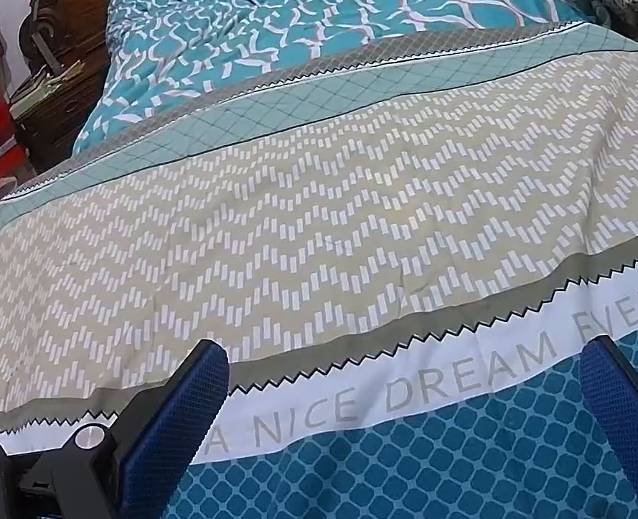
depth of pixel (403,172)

36.1 centimeters

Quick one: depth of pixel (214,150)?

47.0 centimeters

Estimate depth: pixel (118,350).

30.4 centimeters

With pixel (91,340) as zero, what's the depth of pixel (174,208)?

9.6 centimeters

